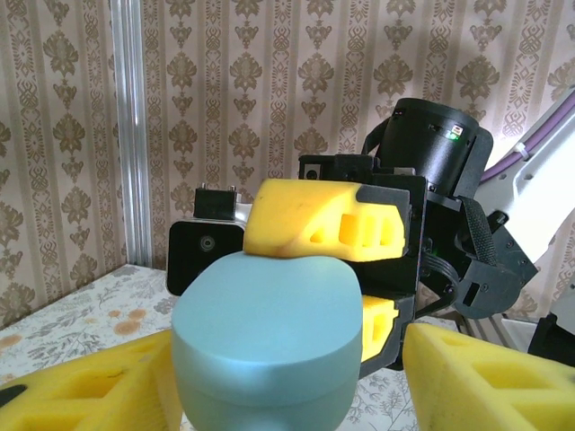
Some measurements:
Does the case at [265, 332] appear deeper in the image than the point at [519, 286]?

Nope

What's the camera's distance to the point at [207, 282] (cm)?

About 8.1 centimeters

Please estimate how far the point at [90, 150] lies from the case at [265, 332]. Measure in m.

About 0.751 meters

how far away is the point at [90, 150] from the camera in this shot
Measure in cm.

About 68.7 centimeters

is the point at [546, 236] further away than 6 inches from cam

Yep

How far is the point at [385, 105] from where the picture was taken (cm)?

About 64.5 centimeters

